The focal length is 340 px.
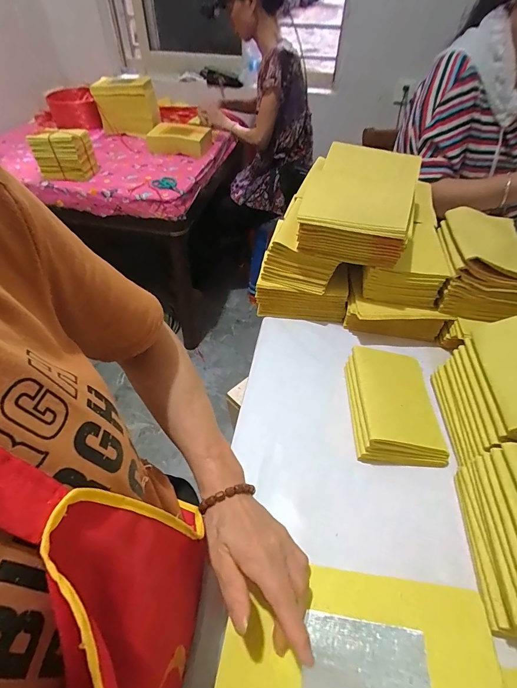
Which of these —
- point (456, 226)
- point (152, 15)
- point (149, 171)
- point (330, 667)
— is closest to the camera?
point (330, 667)

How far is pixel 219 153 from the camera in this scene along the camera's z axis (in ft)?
5.553

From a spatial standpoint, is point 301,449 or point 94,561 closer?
point 94,561

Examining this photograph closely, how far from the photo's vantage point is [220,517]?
1.003 feet

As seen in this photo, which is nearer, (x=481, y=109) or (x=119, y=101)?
(x=481, y=109)

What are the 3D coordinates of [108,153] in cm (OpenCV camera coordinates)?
(-67.0, -84.9, 150.5)

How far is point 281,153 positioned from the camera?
1492mm

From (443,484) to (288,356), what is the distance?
0.304 m

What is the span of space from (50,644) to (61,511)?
0.055 meters

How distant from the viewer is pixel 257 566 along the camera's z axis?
269 mm

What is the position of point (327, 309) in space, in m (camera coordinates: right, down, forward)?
(0.129, -0.065, 0.634)

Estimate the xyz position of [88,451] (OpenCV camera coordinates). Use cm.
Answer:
(-8.9, 5.7, 17.7)

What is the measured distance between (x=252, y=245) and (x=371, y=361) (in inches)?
63.20

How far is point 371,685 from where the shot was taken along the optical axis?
272 mm

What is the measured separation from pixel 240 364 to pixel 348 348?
1.236 meters

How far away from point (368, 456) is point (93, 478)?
0.370 meters

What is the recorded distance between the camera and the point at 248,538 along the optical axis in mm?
288

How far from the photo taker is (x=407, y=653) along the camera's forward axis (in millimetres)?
289

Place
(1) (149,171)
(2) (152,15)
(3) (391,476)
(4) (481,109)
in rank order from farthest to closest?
(2) (152,15)
(1) (149,171)
(4) (481,109)
(3) (391,476)

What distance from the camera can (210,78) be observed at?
186.2 cm

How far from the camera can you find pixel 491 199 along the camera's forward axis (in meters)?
0.801

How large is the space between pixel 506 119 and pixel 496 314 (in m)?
0.606

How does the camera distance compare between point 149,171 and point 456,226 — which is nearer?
point 456,226
